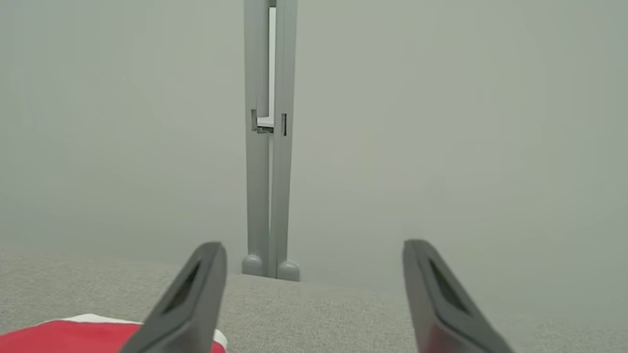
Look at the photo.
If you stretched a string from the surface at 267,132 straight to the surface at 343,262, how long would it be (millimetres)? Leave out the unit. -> 257
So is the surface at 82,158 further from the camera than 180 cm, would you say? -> no
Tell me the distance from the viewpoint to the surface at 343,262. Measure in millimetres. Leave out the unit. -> 775
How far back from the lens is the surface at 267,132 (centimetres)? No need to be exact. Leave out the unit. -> 75
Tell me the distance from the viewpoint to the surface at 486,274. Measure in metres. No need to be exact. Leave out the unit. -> 0.73
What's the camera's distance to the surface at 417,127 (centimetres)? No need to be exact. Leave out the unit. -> 69
